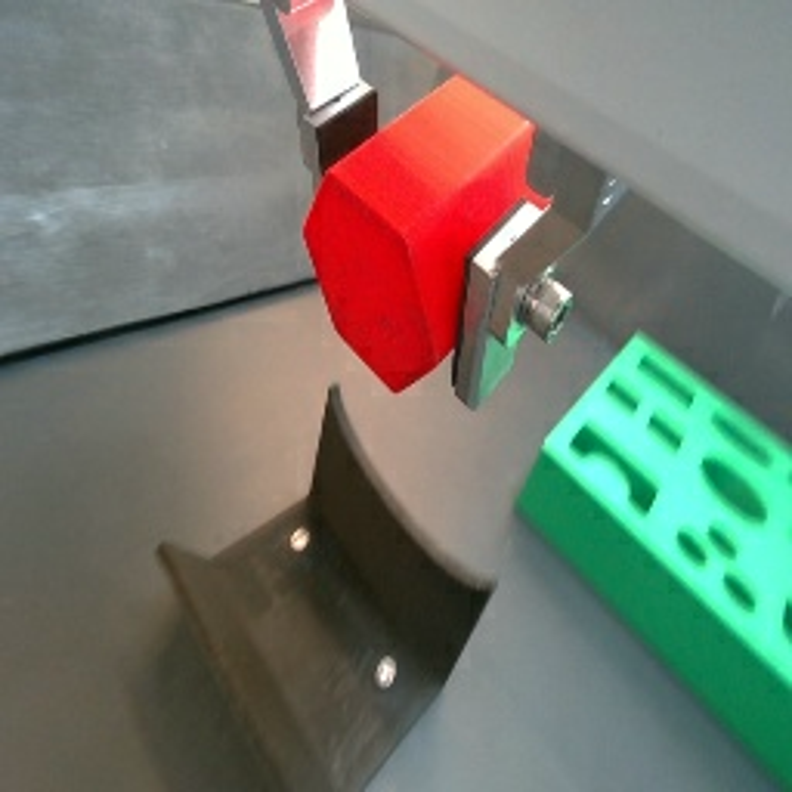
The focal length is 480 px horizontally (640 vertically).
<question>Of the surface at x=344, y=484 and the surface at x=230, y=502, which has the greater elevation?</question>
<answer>The surface at x=344, y=484.</answer>
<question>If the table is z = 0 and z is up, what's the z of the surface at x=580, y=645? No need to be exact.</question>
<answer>0.00 metres.</answer>
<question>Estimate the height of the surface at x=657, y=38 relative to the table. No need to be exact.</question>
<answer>0.24 metres.</answer>
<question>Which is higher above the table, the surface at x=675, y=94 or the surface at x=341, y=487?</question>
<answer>The surface at x=675, y=94.</answer>
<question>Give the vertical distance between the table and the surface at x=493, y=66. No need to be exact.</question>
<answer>0.23 metres.</answer>
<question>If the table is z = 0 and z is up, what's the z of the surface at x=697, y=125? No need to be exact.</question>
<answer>0.24 metres.</answer>
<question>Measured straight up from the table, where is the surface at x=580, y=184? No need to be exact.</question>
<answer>0.22 metres.</answer>
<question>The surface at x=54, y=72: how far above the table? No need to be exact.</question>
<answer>0.10 metres.</answer>
